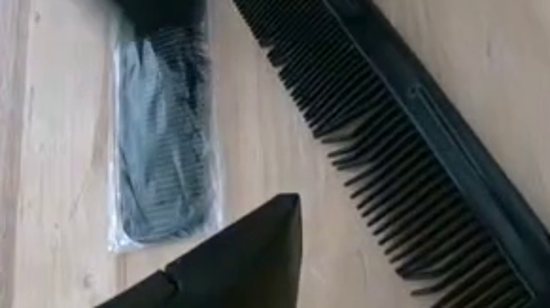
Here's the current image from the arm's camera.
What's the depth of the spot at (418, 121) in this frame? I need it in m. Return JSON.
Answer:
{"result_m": 0.120}
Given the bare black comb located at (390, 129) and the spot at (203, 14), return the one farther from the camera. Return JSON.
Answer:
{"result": "spot at (203, 14)"}
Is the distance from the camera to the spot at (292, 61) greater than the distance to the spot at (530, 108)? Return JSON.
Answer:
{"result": true}
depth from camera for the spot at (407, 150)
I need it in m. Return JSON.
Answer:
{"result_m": 0.122}
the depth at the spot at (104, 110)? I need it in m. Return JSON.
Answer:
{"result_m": 0.187}
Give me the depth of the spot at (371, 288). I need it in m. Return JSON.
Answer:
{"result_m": 0.125}
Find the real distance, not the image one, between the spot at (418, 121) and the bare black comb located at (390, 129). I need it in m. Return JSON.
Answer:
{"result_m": 0.007}
